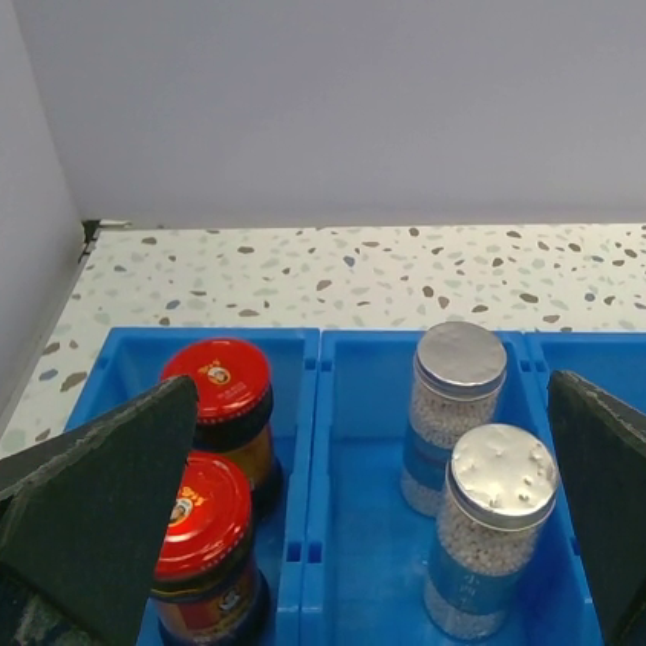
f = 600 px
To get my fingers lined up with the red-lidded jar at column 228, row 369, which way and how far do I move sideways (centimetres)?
10.2 centimetres left

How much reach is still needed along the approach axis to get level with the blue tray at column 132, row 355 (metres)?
0.169 metres

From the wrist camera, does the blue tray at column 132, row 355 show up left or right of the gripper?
left

